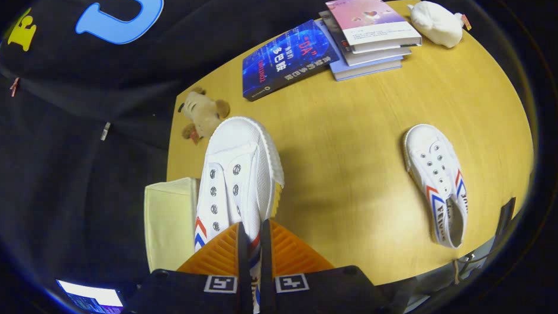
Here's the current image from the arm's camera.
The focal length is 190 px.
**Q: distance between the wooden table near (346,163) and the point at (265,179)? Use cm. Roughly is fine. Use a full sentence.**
The vector from the wooden table near (346,163) to the point at (265,179) has a length of 24cm.

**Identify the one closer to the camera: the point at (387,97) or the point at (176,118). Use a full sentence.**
In the comparison between the point at (387,97) and the point at (176,118), the closer to the camera is the point at (387,97).

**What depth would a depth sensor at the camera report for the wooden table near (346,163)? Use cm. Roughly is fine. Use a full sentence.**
From where the picture was taken, the wooden table near (346,163) is about 35cm away.

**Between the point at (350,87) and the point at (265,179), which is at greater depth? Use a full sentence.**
Comparing the point at (265,179) and the point at (350,87), the more distant object is the point at (350,87).

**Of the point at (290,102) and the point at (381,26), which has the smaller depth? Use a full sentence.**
In the comparison between the point at (290,102) and the point at (381,26), the closer to the camera is the point at (381,26).

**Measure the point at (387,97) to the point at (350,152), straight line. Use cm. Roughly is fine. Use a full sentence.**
The point at (387,97) and the point at (350,152) are 15cm apart.

